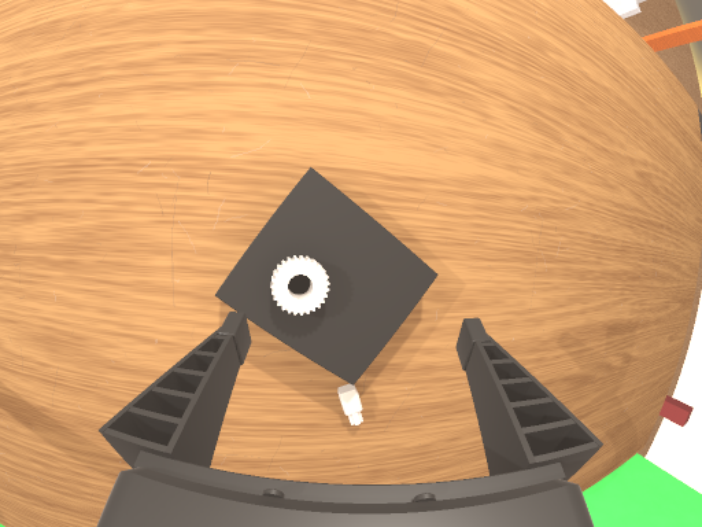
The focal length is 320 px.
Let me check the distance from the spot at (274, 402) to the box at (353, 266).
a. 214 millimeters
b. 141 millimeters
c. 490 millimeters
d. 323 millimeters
b

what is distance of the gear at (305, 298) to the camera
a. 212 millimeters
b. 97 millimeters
a

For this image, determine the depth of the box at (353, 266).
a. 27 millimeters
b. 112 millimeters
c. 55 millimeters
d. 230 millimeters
d

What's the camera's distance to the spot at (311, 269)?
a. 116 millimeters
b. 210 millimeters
b

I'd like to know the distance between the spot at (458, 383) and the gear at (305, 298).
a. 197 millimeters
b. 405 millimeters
a

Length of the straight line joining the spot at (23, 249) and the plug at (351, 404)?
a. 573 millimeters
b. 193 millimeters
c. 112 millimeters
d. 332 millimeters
d

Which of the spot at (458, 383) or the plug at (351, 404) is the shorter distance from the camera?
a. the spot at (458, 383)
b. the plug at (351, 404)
b

